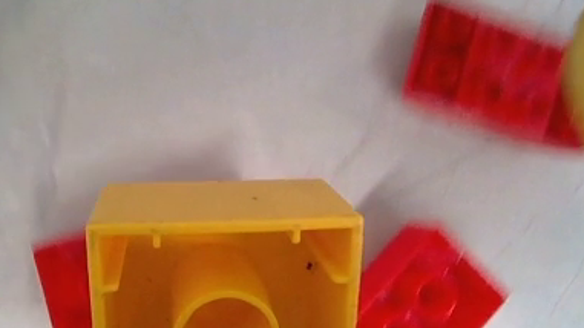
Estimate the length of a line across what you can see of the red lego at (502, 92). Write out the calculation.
Physical size ~ 3.1 cm
Edges: (490, 127), (523, 33)
Size in pixels = sqrt((523 - 490)**2 + (127 - 33)**2) = 100 px
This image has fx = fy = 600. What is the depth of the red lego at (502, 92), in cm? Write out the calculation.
Distance = focal length * physical size / size in pixels = 600 * 3.1 / 100 = 18.6 cm
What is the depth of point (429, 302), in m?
0.18
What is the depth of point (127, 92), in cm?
18.8
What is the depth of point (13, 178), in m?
0.18
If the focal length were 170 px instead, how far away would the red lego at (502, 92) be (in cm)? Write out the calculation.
Distance = focal length * physical size / size in pixels = 170 * 3.1 / 100 = 5.3 cm
